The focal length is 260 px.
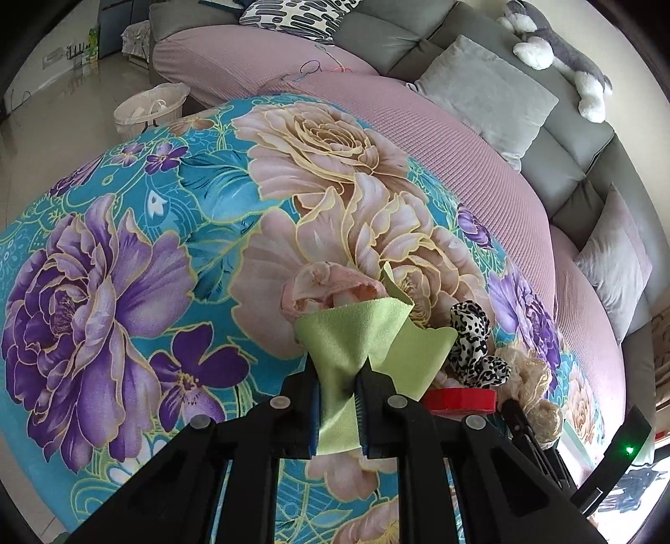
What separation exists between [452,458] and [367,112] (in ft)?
1.535

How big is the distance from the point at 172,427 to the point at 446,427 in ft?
0.484

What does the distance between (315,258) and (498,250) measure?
0.895 feet

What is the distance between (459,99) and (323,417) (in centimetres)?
77.2

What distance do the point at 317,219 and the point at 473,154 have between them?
0.447 metres

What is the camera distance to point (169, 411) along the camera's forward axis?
4.71 inches

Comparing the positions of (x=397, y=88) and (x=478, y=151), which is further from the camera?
(x=397, y=88)

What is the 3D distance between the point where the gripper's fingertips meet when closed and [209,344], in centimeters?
7.9

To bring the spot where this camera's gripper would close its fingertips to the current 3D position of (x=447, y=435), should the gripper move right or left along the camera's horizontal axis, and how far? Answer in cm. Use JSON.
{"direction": "right", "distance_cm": 3.6}

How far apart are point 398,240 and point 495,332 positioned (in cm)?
14.7

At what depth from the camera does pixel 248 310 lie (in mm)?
163

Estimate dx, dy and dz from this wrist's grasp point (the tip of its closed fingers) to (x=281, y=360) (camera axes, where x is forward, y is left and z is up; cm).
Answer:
(2.9, 3.3, -1.2)

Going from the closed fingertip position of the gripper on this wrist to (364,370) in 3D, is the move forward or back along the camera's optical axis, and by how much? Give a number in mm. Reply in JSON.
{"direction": "back", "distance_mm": 34}

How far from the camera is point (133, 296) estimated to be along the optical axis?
0.452ft

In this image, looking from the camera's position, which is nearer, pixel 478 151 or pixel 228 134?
pixel 228 134

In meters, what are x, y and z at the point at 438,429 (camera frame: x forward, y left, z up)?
(0.069, -0.034, -0.045)

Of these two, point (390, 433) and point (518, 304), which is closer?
point (390, 433)

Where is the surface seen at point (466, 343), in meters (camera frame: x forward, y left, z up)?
(0.172, -0.099, -0.041)

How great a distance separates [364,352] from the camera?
0.098 meters

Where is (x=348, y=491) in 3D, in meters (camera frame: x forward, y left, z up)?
(0.135, -0.010, -0.138)

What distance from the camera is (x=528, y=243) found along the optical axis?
0.372m

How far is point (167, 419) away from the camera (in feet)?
0.384

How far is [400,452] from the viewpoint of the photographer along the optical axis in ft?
0.210

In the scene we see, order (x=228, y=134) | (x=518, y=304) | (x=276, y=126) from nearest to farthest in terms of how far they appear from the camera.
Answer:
(x=228, y=134), (x=276, y=126), (x=518, y=304)

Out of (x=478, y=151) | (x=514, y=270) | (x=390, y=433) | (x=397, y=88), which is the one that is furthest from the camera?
(x=397, y=88)

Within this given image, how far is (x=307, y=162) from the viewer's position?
23.4 cm

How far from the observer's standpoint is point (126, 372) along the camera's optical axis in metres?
0.118
